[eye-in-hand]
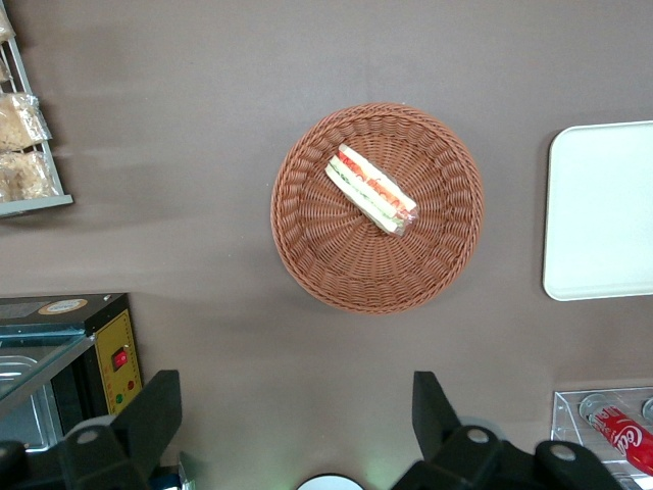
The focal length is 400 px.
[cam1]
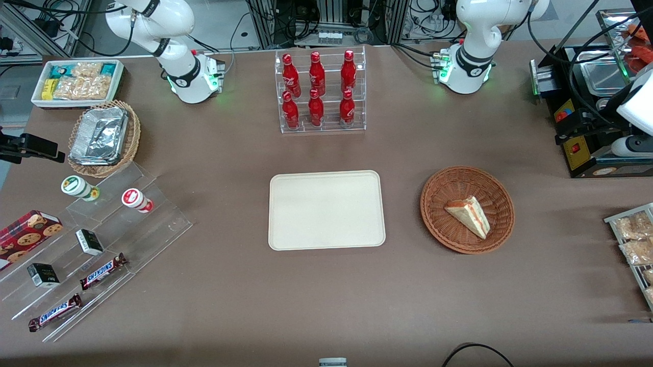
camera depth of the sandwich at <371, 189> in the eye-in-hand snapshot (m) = 0.496
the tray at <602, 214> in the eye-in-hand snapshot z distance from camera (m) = 0.599
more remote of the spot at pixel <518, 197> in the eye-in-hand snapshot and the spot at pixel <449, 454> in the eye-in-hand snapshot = spot at pixel <518, 197> in the eye-in-hand snapshot
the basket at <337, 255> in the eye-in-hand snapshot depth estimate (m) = 0.604
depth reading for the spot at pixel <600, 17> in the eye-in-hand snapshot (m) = 0.540
